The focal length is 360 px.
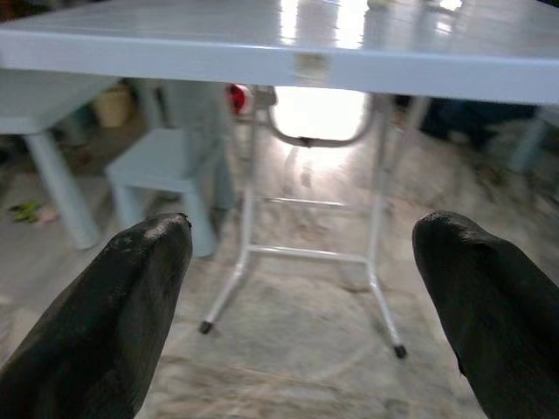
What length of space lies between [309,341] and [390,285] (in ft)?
0.97

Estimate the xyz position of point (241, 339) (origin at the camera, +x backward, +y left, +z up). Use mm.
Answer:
(-892, 103, -328)

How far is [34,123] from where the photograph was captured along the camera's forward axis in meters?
0.88

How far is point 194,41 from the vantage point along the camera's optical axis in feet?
1.27

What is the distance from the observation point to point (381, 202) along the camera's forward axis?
86.8cm

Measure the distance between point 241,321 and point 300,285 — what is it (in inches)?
7.71

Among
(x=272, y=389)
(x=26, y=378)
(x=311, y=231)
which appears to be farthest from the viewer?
(x=311, y=231)

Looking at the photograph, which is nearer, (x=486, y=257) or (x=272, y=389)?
(x=486, y=257)

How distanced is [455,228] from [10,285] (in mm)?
1221

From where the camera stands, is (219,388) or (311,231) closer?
(219,388)

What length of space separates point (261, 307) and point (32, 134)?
0.74 meters

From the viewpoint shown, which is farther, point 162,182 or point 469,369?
point 162,182

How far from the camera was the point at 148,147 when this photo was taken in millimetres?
1050

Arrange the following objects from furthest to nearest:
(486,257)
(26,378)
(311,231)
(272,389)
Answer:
(311,231) → (272,389) → (26,378) → (486,257)

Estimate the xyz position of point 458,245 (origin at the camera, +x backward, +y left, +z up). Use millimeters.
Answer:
(-82, -41, -9)

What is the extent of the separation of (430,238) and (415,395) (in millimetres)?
867

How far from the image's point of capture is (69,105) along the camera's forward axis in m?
0.95

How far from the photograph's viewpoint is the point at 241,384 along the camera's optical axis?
821 millimetres

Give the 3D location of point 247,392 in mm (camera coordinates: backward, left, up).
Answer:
(-810, 79, -420)

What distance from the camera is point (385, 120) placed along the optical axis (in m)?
0.81

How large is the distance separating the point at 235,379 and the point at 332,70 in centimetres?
72.8

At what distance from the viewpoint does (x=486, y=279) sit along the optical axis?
7.3 centimetres

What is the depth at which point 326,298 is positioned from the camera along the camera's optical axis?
38.67 inches
